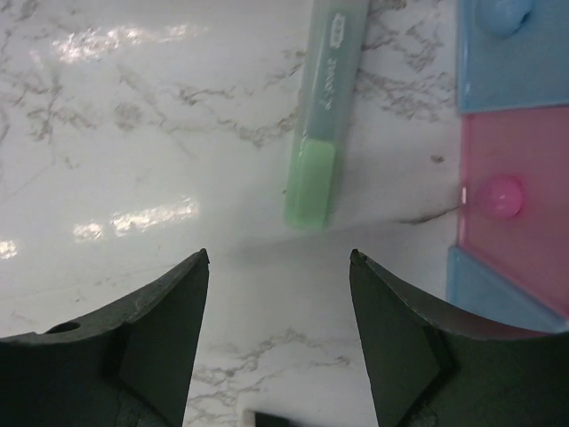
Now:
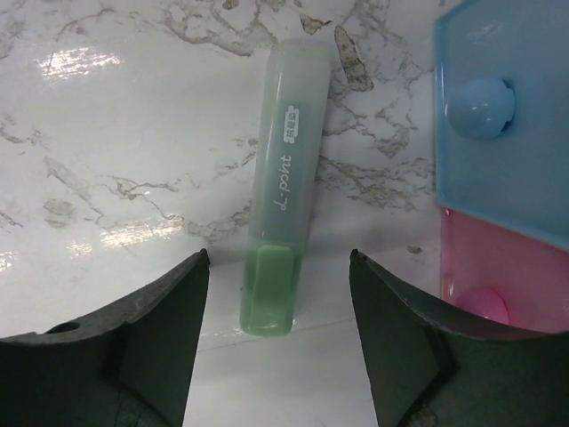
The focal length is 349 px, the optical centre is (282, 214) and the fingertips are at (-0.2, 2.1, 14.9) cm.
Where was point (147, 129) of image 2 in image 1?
[207, 39]
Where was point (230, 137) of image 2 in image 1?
[280, 48]
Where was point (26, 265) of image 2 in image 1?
[97, 165]
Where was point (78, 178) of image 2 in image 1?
[146, 84]
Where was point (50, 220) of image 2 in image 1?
[119, 123]
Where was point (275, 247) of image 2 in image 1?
[319, 143]
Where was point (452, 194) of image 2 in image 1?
[472, 100]
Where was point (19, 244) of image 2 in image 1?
[92, 144]
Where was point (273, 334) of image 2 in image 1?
[314, 225]
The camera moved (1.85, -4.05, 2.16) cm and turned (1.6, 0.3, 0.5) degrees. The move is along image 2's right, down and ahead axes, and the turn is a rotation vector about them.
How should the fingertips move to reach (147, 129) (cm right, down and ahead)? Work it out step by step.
Match in image 1: (207, 39)
Lens distortion: small
Without the rotation = (207, 39) rotated by (-1.6, -0.3, -0.5) degrees = (205, 51)
Disparity in y = 51 - 129 = -78 px
Pixels from centre = 51 - 214 = -163 px
Depth = (focal length * move down - pixels from centre * move ahead) / disparity = (349 * (-4.05) - (-163) * 2.16) / (-78) = (-1413.45 - (-352.08)) / (-78) = -1061.37 / (-78) = 13.6 cm
Right of the camera = (x - centre x) * depth / focal length = (147 - 282) * 13.6 / 349 = -5.3 cm
Down from the camera = (y - centre y) * depth / focal length = (129 - 214) * 13.6 / 349 = -3.3 cm
From the fingertips = (right, down, depth) - fingertips = (-5.3, -3.3, 13.6) - (-0.2, 2.1, 14.9) = (-5.1, -5.4, -1.3) cm
Would the fingertips close on that exact spot? no
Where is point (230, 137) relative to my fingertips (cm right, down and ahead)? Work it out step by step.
Match in image 1: (280, 48)
Lens distortion: small
Without the rotation = (280, 48) rotated by (-1.6, -0.3, -0.5) degrees = (277, 60)
Disparity in y = 60 - 137 = -77 px
Pixels from centre = 60 - 214 = -154 px
Depth = (focal length * move down - pixels from centre * move ahead) / disparity = (349 * (-4.05) - (-154) * 2.16) / (-77) = (-1413.45 - (-332.64)) / (-77) = -1080.81 / (-77) = 14.0 cm
Right of the camera = (x - centre x) * depth / focal length = (230 - 282) * 14.0 / 349 = -2.1 cm
Down from the camera = (y - centre y) * depth / focal length = (137 - 214) * 14.0 / 349 = -3.1 cm
From the fingertips = (right, down, depth) - fingertips = (-2.1, -3.1, 14.0) - (-0.2, 2.1, 14.9) = (-1.9, -5.2, -0.9) cm
Would the fingertips close on that exact spot? no
